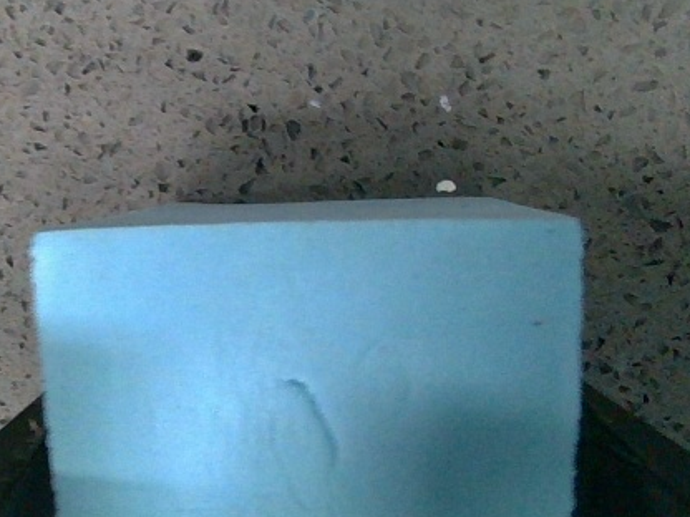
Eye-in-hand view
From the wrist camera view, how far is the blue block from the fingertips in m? 0.032 metres
